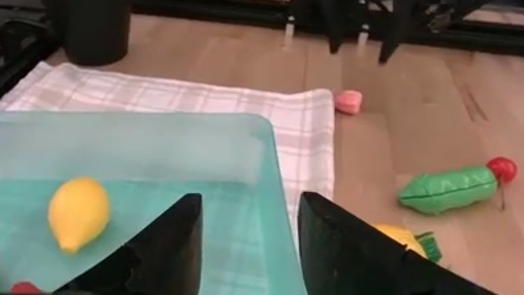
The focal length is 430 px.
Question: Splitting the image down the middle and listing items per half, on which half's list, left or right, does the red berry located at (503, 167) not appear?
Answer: left

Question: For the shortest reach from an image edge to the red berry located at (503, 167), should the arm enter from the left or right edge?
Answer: right

